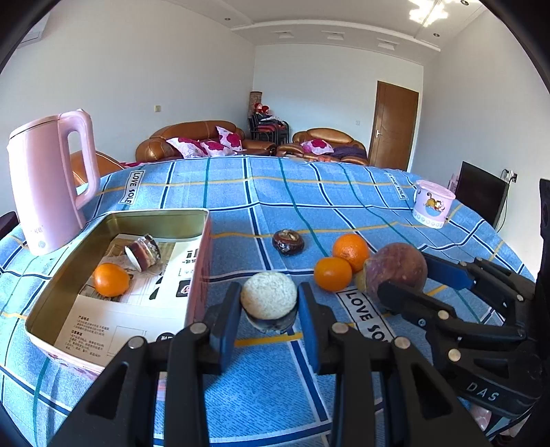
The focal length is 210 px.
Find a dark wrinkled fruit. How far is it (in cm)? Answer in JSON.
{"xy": [288, 241], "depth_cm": 25.0}
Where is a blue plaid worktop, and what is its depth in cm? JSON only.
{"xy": [275, 193], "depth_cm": 37.7}
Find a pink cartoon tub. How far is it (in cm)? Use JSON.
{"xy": [433, 204], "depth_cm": 34.2}
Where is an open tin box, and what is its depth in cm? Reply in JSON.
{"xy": [201, 254], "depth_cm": 17.6}
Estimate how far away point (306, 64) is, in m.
3.214
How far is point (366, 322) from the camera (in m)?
0.170
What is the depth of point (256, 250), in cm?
25.5
